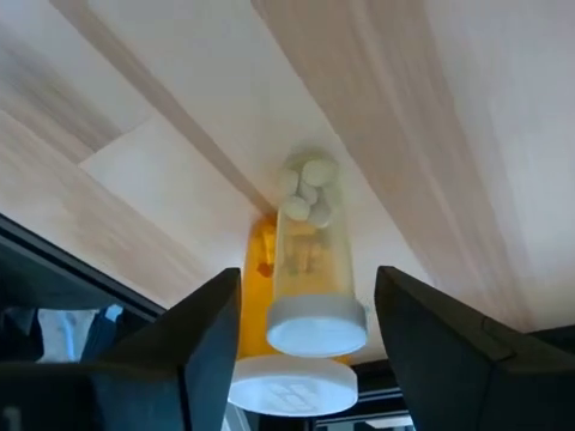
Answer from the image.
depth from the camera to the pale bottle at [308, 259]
0.114 m.

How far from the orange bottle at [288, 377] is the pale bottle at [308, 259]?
0.035 m.

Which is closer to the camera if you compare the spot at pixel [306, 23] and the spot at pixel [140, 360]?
The spot at pixel [140, 360].

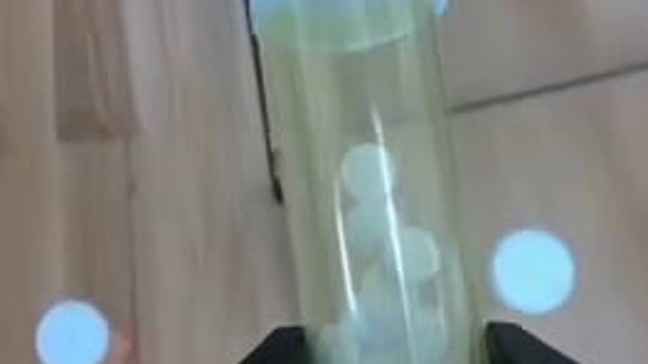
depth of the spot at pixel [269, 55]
0.108 m.

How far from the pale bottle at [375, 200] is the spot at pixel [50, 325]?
0.225 m.

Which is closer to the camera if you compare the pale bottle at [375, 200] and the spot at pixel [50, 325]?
The pale bottle at [375, 200].

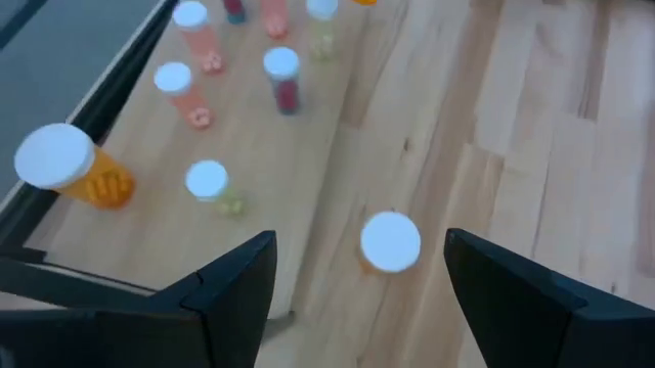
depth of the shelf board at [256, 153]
0.293 m.

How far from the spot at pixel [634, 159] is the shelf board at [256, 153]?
0.395 m.

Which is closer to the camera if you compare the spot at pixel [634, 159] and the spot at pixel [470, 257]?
The spot at pixel [470, 257].

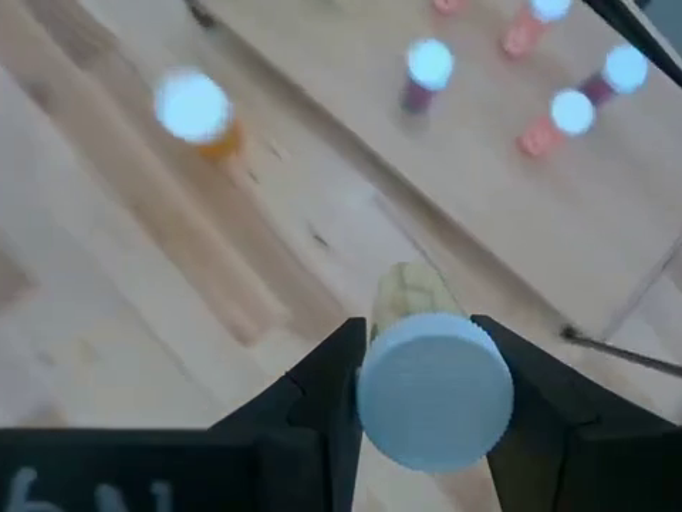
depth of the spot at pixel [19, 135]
0.382 m.

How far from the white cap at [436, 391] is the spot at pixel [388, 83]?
0.304 m.

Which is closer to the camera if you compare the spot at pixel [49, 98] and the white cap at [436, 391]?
The white cap at [436, 391].

